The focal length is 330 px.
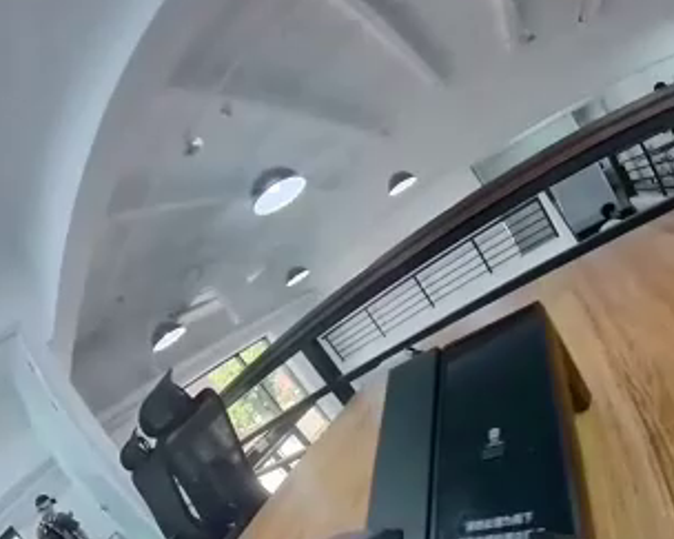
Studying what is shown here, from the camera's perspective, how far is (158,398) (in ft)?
4.175

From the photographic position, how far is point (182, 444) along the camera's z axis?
129.9 cm

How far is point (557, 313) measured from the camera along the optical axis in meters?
0.412

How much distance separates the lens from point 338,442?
58.6 cm

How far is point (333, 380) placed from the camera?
1.078 metres

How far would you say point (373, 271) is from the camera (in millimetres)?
907
